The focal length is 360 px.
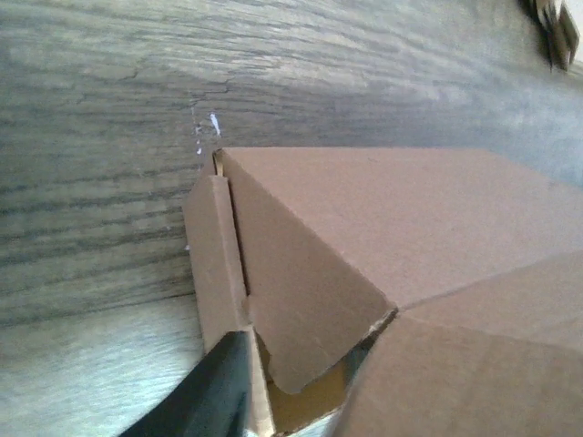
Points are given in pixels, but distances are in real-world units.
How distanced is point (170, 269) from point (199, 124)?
0.241 feet

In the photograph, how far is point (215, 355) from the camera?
0.247 feet

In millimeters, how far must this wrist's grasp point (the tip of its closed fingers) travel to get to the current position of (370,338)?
26

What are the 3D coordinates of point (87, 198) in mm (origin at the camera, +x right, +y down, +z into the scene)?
(-88, -10, 150)

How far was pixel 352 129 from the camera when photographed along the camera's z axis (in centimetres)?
23.1

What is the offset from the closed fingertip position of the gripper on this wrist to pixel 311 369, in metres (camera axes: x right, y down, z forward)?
(0.004, 0.005, 0.000)

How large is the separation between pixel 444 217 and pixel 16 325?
160mm

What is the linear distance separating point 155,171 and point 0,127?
5.9 centimetres

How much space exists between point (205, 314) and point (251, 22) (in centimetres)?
16.1

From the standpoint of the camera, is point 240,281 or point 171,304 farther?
point 171,304

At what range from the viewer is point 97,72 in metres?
0.157

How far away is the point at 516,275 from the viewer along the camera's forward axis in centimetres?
8.8

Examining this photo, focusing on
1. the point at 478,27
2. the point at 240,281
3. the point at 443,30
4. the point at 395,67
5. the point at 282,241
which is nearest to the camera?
the point at 282,241

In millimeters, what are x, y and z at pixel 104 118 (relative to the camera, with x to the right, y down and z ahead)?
(-85, -46, 157)

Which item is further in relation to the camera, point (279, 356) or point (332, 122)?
point (332, 122)

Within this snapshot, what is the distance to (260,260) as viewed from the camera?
4.42 inches

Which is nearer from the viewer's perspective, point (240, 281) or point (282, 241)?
point (282, 241)

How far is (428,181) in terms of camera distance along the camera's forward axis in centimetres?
13.9

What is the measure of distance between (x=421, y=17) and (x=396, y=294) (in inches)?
11.24

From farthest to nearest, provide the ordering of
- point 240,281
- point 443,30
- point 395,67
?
point 443,30 → point 395,67 → point 240,281

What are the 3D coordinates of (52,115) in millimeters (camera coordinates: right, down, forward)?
(-101, -44, 147)

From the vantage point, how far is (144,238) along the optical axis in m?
0.160

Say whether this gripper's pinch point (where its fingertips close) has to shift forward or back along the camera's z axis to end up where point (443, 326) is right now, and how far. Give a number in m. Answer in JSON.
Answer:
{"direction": "back", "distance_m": 0.031}

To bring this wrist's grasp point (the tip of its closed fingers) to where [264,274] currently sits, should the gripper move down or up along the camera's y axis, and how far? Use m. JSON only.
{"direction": "up", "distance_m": 0.018}

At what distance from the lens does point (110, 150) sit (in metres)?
0.157

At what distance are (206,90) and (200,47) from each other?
23 millimetres

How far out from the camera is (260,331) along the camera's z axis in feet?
0.384
